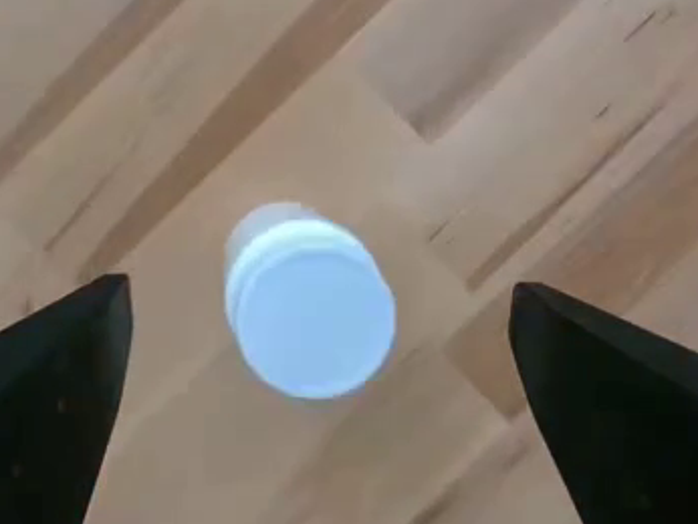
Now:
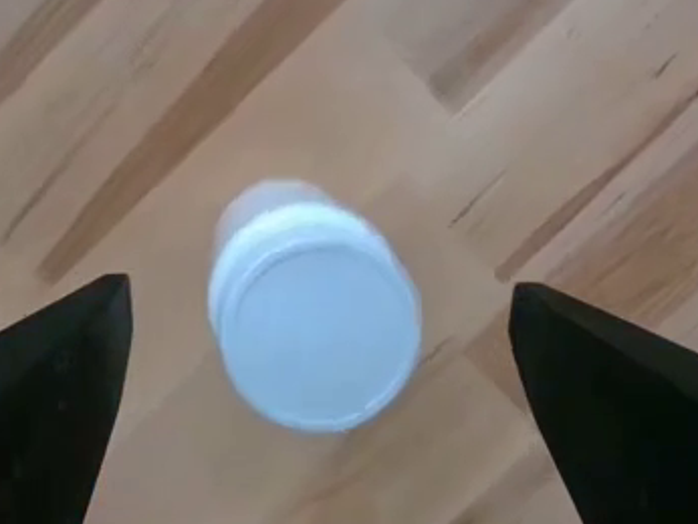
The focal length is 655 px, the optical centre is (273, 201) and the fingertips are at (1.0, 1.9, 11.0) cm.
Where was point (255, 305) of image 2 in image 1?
[264, 301]
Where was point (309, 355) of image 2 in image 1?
[306, 339]
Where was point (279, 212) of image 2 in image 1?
[280, 227]
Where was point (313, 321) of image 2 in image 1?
[310, 312]
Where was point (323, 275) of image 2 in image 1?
[319, 274]
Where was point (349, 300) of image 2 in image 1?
[338, 295]
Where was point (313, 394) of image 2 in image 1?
[307, 382]
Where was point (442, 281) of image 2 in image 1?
[419, 289]
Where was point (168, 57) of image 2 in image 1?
[182, 103]
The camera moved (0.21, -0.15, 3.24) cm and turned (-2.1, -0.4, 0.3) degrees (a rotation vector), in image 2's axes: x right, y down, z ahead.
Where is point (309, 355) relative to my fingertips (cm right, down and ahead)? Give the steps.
Match in image 1: (306, 339)
Lens distortion: small
Without the rotation = (306, 339) rotated by (2.1, 0.4, -0.3) degrees = (311, 314)
Disparity in y = 314 − 355 = -41 px
Pixels from centre = 314 − 201 = 113 px
Depth = (focal length × move down − pixels from centre × move ahead) ÷ disparity = (655 × (-0.15) − 113 × 3.24) ÷ (-41) = (-98.25 − 366.12) ÷ (-41) = -464.37 ÷ (-41) = 11.3 cm
Right of the camera = (x − centre x) × depth ÷ focal length = (309 − 273) × 11.3 ÷ 655 = 0.6 cm
Down from the camera = (y − centre y) × depth ÷ focal length = (355 − 201) × 11.3 ÷ 655 = 2.7 cm
Offset = (right, down, depth) − fingertips = (0.6, 2.7, 11.3) − (1.0, 1.9, 11.0) = (-0.4, 0.8, 0.3) cm
Between the fingers? yes
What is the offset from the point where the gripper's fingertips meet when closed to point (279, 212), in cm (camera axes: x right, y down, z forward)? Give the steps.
Match in image 1: (280, 227)
Lens distortion: small
Without the rotation = (280, 227) rotated by (2.1, 0.4, -0.3) degrees = (285, 203)
Disparity in y = 203 − 212 = -9 px, too small to triangulate
Depth ≈ 13.3 cm
Right of the camera = (x − centre x) × depth ÷ focal length = (279 − 273) × 13.3 ÷ 655 = 0.1 cm
Down from the camera = (y − centre y) × depth ÷ focal length = (212 − 201) × 13.3 ÷ 655 = 0.2 cm
Offset = (right, down, depth) − fingertips = (0.1, 0.2, 13.3) − (1.0, 1.9, 11.0) = (-0.9, -1.7, 2.3) cm
Between the fingers? no
